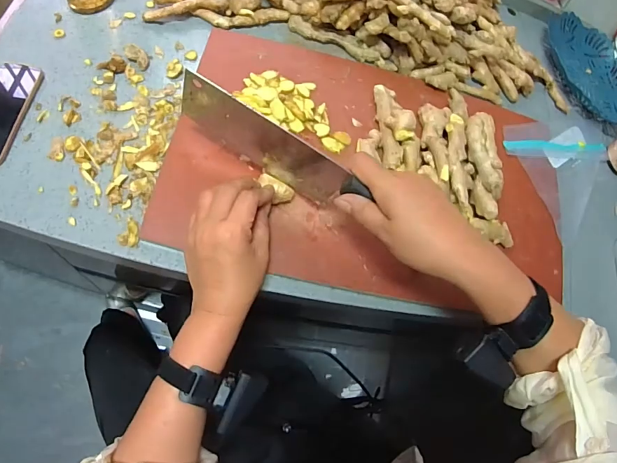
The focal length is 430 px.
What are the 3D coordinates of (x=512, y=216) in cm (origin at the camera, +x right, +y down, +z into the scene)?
(27.3, -0.8, 52.6)

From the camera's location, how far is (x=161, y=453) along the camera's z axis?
0.34 metres

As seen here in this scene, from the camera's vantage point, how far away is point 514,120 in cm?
58.1

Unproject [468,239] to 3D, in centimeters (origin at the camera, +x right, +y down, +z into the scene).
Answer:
(12.8, 1.1, 32.7)

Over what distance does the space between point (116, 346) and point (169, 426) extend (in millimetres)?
330

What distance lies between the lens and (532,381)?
1.095 ft

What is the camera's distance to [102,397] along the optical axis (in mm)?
580

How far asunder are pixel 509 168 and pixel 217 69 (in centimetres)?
41.9

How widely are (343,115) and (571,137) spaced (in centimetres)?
41.2

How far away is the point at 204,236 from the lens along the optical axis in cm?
38.2

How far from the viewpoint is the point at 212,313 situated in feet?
1.28

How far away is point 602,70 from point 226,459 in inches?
37.17

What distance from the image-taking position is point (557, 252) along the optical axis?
523mm

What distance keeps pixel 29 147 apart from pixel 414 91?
1.645 feet

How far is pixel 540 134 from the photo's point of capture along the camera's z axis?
0.58 metres

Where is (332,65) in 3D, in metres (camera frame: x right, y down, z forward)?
(0.037, -0.212, 0.531)

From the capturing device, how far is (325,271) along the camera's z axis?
0.46 m
